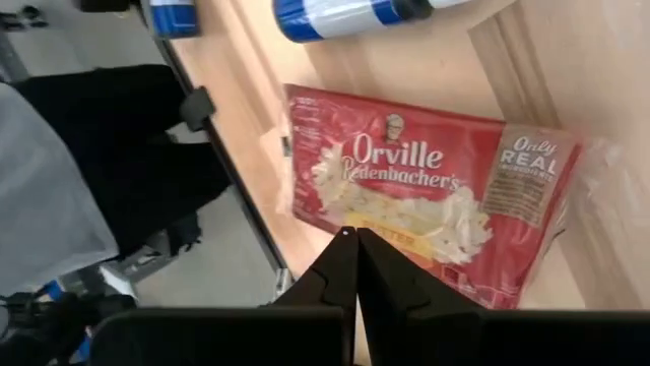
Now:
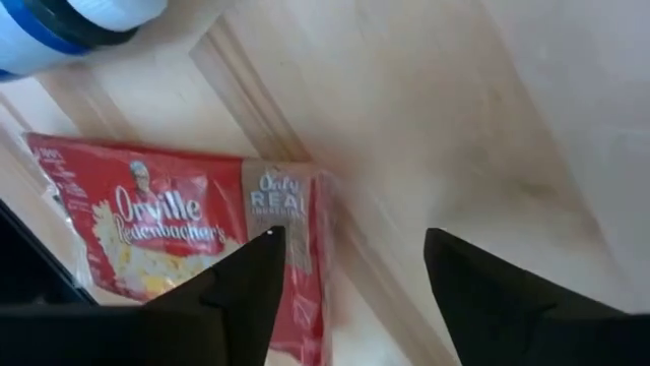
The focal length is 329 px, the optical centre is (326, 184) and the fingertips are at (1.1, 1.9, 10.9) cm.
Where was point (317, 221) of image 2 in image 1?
[567, 182]
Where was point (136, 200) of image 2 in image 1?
[379, 146]
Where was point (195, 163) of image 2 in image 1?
[455, 121]
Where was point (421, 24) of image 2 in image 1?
out of view
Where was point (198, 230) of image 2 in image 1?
[430, 177]
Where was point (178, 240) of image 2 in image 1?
[402, 184]
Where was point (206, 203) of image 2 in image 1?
[451, 155]
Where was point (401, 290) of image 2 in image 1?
[612, 261]
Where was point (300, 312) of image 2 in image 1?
[507, 261]
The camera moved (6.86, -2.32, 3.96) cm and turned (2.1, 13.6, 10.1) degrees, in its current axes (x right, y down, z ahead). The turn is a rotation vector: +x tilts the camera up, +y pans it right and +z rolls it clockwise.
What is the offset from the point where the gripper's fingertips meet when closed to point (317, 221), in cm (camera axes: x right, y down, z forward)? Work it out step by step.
Match in image 1: (567, 182)
Lens distortion: small
Without the rotation = (567, 182) rotated by (-2.1, -13.6, -10.1) degrees = (461, 163)
Shift in x = 461 - 317 = 144 px
Pixels from centre = 461 - 326 = 135 px
Depth = (focal length · move right - pixels from centre · move ahead) / shift = (329 · 6.86 - 135 · 3.96) / 144 = (2256.94 - 534.6) / 144 = 1722.34 / 144 = 12.0 cm
Right of the camera = (x - centre x) · depth / focal length = (317 - 326) · 12.0 / 329 = -0.3 cm
Down from the camera = (y - centre y) · depth / focal length = (221 - 184) · 12.0 / 329 = 1.3 cm
Offset = (right, down, depth) - fingertips = (-0.3, 1.3, 12.0) - (1.1, 1.9, 10.9) = (-1.4, -0.6, 1.1) cm
Would the fingertips close on that exact spot? maybe
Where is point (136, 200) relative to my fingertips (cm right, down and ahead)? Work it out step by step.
Match in image 1: (379, 146)
Lens distortion: small
Without the rotation = (379, 146) rotated by (-2.1, -13.6, -10.1) degrees = (294, 157)
Shift in x = 294 - 136 = 158 px
Pixels from centre = 294 - 326 = -32 px
Depth = (focal length · move right - pixels from centre · move ahead) / shift = (329 · 6.86 - (-32) · 3.96) / 158 = (2256.94 - (-126.72)) / 158 = 2383.66 / 158 = 15.1 cm
Right of the camera = (x - centre x) · depth / focal length = (136 - 326) · 15.1 / 329 = -8.7 cm
Down from the camera = (y - centre y) · depth / focal length = (200 - 184) · 15.1 / 329 = 0.7 cm
Offset = (right, down, depth) - fingertips = (-8.7, 0.7, 15.1) - (1.1, 1.9, 10.9) = (-9.8, -1.2, 4.2) cm
Would the fingertips close on that exact spot? no
